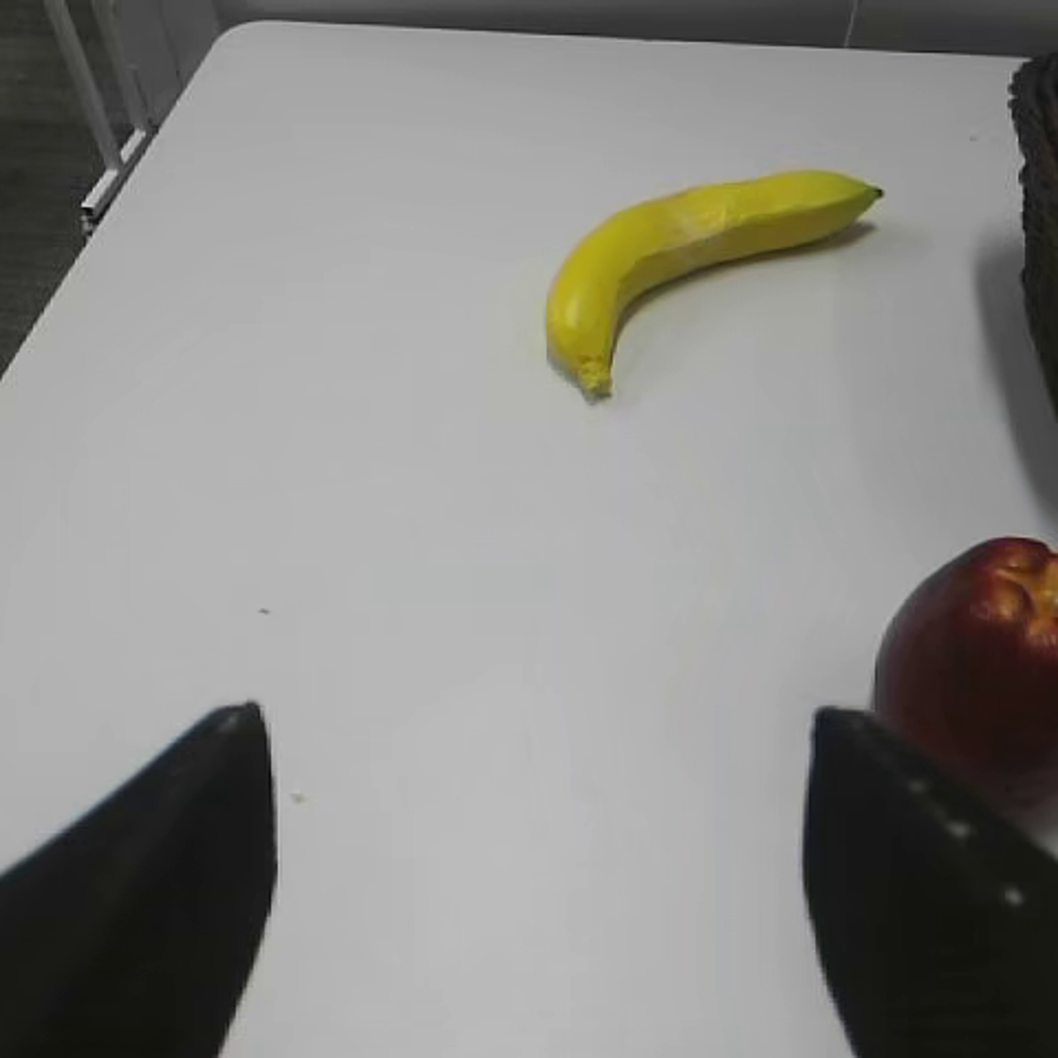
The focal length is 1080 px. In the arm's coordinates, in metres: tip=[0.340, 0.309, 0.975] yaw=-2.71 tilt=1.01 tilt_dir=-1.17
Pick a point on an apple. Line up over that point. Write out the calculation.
Apple: at (1006, 664)
Where the gripper would land: below the picture
Gap right in the picture ≈ 0.143 m
Gap up in the picture ≈ 0.103 m
Picture right, in the arm's axes = (cos(yaw), sin(yaw)) = (cos(-2.71), sin(-2.71)) = (-0.908, -0.418)
Picture up, in the arm's axes = (-sin(yaw), cos(yaw)) = (0.418, -0.908)
Move = gap right × picture right + gap up × picture up = 0.143 × (-0.908, -0.418) + 0.103 × (0.418, -0.908) = (-0.087, -0.153) m
Target = tip + move = (0.340, 0.309) + (-0.087, -0.153) = (0.253, 0.156) m
Distance to move = √((-0.087)² + (-0.153)²) = 0.176 m
Already lined up (within 0.02 m)? 0.176 ≥ 0.02, so no
